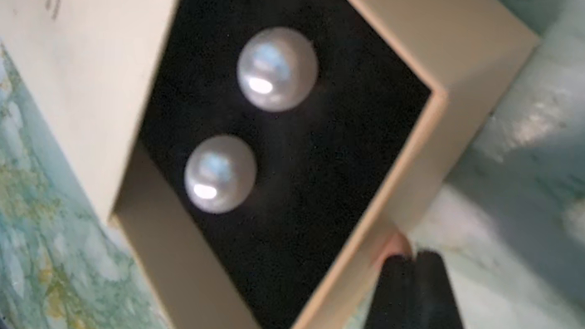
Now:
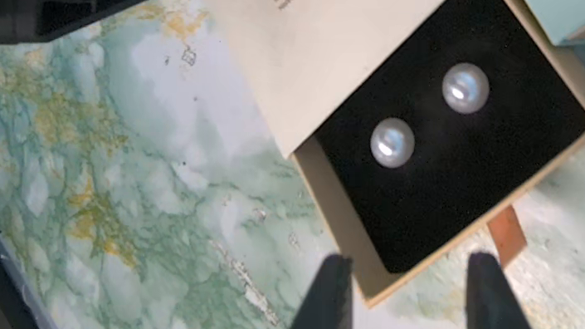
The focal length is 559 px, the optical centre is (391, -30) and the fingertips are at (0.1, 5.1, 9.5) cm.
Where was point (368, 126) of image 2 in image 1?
[184, 157]
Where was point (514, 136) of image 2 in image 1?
[369, 126]
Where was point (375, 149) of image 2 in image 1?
[191, 192]
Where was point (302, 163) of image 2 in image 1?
[126, 224]
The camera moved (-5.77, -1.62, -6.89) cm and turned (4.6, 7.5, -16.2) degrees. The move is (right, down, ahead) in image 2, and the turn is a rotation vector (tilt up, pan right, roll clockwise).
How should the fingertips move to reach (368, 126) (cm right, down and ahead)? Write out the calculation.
Same point in image 1: (184, 157)
Lens distortion: small
With the camera's turn undone = (184, 157) rotated by (-4.6, -7.5, 16.2) degrees = (33, 139)
Shift in x = 33 - 368 = -335 px
Pixels from centre = 33 - 391 = -358 px
Depth = (focal length * move right - pixels from centre * move ahead) / shift = (559 * (-5.77) - (-358) * (-6.89)) / (-335) = (-3225.43 - 2466.62) / (-335) = -5692.05 / (-335) = 17.0 cm
Right of the camera: about -0.7 cm
Down from the camera: about 4.5 cm
From the fingertips = (right, down, depth) - fingertips = (-0.7, 4.5, 17.0) - (0.1, 5.1, 9.5) = (-0.8, -0.6, 7.5) cm
Between the fingers? no
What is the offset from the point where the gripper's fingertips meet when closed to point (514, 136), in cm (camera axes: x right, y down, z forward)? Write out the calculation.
Same point in image 1: (369, 126)
Lens distortion: small
With the camera's turn undone = (369, 126) rotated by (-4.6, -7.5, 16.2) degrees = (243, 155)
Shift in x = 243 - 514 = -271 px
Pixels from centre = 243 - 391 = -148 px
Depth = (focal length * move right - pixels from centre * move ahead) / shift = (559 * (-5.77) - (-148) * (-6.89)) / (-271) = (-3225.43 - 1019.72) / (-271) = -4245.15 / (-271) = 15.7 cm
Right of the camera: about 3.4 cm
Down from the camera: about 4.4 cm
From the fingertips = (right, down, depth) - fingertips = (3.4, 4.4, 15.7) - (0.1, 5.1, 9.5) = (3.3, -0.7, 6.2) cm
Between the fingers? no
